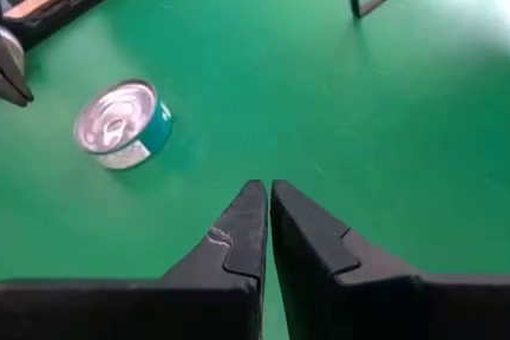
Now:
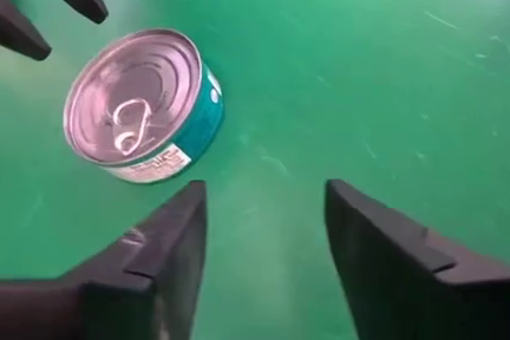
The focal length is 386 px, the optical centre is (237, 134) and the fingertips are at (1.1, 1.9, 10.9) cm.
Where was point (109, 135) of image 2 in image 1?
[101, 137]
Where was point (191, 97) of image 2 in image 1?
[150, 115]
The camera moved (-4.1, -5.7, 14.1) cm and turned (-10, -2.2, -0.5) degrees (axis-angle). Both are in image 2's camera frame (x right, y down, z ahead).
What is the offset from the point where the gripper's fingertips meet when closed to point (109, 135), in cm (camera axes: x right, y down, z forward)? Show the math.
In image 1: (101, 137)
Lens distortion: small
With the camera's turn undone = (101, 137) rotated by (10, 2.2, 0.5) degrees = (116, 68)
Shift in y = 68 - 135 = -67 px
Pixels from centre = 68 - 134 = -66 px
Depth = (focal length * move down - pixels from centre * move ahead) / shift = (386 * (-5.7) - (-66) * 14.1) / (-67) = (-2200.2 - (-930.6)) / (-67) = -1269.6 / (-67) = 18.9 cm
Right of the camera = (x - centre x) * depth / focal length = (109 - 237) * 18.9 / 386 = -6.3 cm
Down from the camera = (y - centre y) * depth / focal length = (135 - 134) * 18.9 / 386 = 0.0 cm
Offset = (right, down, depth) - fingertips = (-6.3, 0.0, 18.9) - (1.1, 1.9, 10.9) = (-7.4, -1.9, 8.0) cm
Would the fingertips close on that exact spot? no
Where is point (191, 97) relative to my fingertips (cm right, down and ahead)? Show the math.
In image 1: (150, 115)
Lens distortion: small
With the camera's turn undone = (150, 115) rotated by (10, 2.2, 0.5) degrees = (164, 46)
Shift in y = 46 - 97 = -51 px
Pixels from centre = 46 - 134 = -88 px
Depth = (focal length * move down - pixels from centre * move ahead) / shift = (386 * (-5.7) - (-88) * 14.1) / (-51) = (-2200.2 - (-1240.8)) / (-51) = -959.4 / (-51) = 18.8 cm
Right of the camera = (x - centre x) * depth / focal length = (191 - 237) * 18.8 / 386 = -2.2 cm
Down from the camera = (y - centre y) * depth / focal length = (97 - 134) * 18.8 / 386 = -1.8 cm
Offset = (right, down, depth) - fingertips = (-2.2, -1.8, 18.8) - (1.1, 1.9, 10.9) = (-3.3, -3.7, 7.9) cm
Would the fingertips close on that exact spot? no
